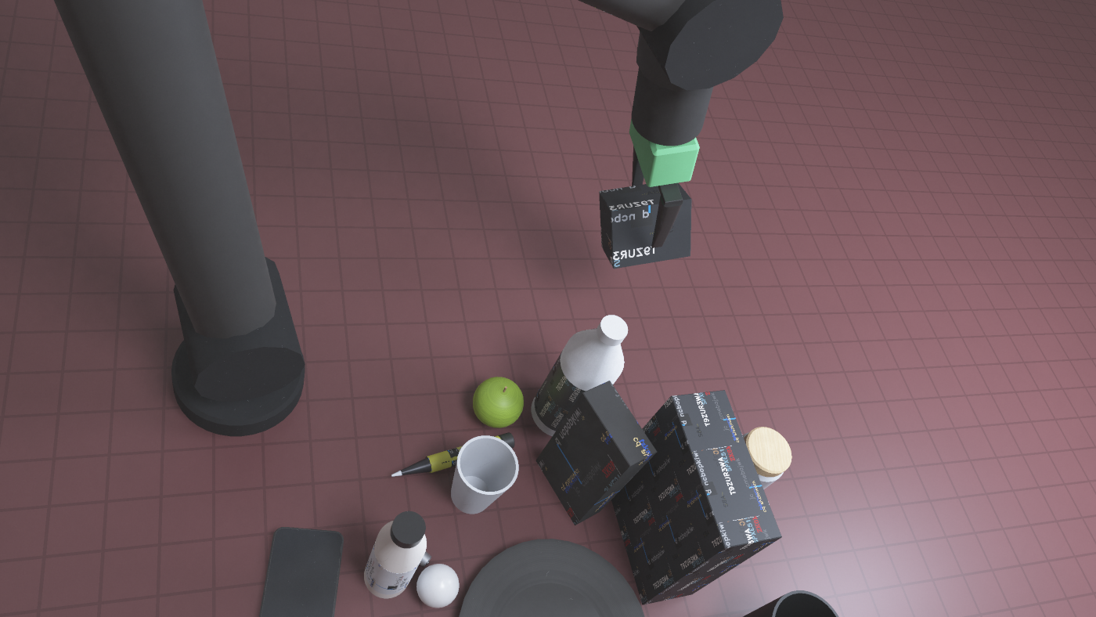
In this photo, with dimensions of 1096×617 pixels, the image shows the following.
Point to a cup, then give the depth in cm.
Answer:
[483,473], 94.2 cm

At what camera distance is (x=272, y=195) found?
1.085 meters

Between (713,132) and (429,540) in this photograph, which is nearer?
(429,540)

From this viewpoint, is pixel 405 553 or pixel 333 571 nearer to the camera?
pixel 405 553

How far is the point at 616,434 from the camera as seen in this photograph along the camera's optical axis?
0.833m

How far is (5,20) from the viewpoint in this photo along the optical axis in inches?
43.89

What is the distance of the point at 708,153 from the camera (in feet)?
4.517

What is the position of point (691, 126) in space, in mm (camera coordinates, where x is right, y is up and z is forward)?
(135, 170, 789)

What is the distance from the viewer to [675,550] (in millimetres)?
853

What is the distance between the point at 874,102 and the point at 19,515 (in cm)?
149.3

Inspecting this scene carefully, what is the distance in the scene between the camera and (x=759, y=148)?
55.98 inches

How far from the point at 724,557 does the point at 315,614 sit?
1.311 feet

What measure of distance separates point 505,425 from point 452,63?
0.632 meters

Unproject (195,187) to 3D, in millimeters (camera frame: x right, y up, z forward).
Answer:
(-251, 86, 599)

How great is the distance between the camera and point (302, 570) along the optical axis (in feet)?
2.754

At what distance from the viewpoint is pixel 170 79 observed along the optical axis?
0.515m

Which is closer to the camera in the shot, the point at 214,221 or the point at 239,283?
the point at 214,221

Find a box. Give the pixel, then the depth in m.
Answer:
(594, 452), 0.867 m

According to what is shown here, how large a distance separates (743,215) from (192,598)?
3.040 ft
